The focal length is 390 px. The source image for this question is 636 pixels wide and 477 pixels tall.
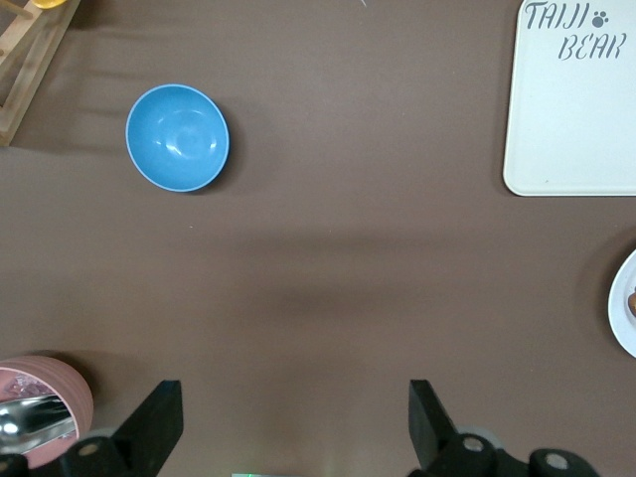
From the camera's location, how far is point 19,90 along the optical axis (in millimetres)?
520

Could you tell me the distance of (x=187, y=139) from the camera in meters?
0.531

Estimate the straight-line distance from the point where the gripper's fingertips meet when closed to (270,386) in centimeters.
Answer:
49.2

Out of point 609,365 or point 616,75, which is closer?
point 616,75

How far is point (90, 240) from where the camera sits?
0.579m

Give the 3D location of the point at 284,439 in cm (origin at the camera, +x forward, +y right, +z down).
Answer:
(64.2, -6.1, 33.0)

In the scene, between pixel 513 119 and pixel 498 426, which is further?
pixel 498 426

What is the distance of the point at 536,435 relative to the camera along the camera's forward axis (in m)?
0.623

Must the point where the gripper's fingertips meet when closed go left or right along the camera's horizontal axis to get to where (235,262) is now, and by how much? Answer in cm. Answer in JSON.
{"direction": "left", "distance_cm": 11.9}

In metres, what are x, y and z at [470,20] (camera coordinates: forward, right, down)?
(0.495, 0.194, -0.289)

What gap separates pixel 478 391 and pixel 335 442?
9.79 inches

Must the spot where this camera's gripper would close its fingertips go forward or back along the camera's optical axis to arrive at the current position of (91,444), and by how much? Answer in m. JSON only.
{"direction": "back", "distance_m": 0.060}

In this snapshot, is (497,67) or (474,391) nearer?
(497,67)

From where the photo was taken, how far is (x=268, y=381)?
61.9cm

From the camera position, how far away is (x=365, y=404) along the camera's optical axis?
0.622 metres

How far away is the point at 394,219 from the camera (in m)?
0.555

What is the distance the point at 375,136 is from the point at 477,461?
0.480 metres

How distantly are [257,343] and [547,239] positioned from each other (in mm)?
459

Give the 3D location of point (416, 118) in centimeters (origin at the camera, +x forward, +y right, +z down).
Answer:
(52.4, 13.0, -17.0)

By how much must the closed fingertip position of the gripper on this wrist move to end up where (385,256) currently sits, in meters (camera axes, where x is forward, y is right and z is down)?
(0.403, 0.104, -0.042)

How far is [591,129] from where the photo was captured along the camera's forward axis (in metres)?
0.516

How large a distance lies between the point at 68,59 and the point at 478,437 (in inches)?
25.53

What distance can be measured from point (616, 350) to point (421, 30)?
0.555 metres

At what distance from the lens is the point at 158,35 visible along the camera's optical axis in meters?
0.512

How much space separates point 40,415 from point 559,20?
36.94 inches
